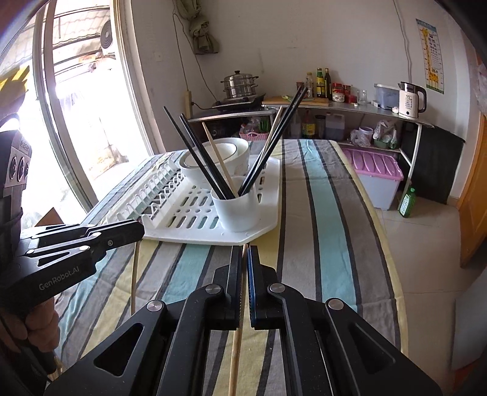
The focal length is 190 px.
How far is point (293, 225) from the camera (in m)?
0.296
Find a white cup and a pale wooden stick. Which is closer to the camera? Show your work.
White cup: at (239, 213), depth: about 26.7 cm
Pale wooden stick: at (225, 171), depth: about 29.6 cm
Comparison: 26.7 < 29.6
Closer to the camera: white cup
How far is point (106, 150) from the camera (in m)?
2.971
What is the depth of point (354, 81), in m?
1.053
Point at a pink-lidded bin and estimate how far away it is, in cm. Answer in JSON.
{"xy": [379, 174], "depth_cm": 99.3}
